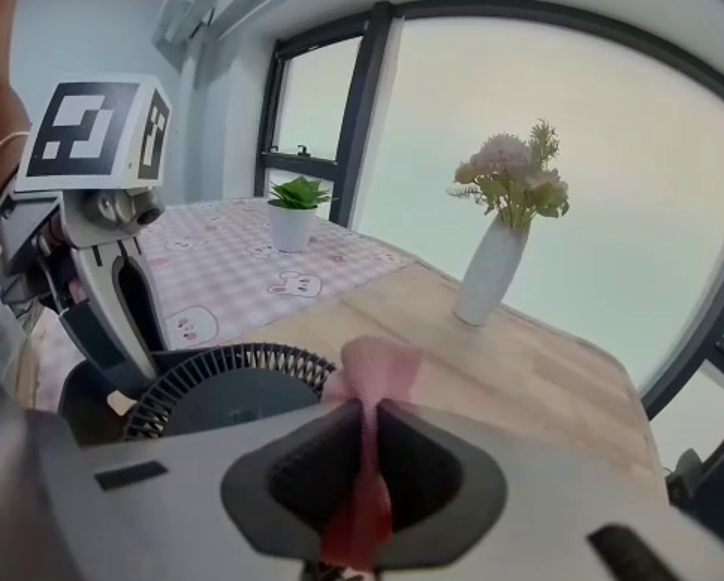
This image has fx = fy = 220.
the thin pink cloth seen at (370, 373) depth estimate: 11.1 cm.
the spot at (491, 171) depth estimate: 24.7 cm.
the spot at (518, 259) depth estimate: 29.8 cm.
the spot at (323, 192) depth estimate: 47.2 cm.
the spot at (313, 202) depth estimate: 44.6 cm.
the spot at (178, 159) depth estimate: 157.0 cm.
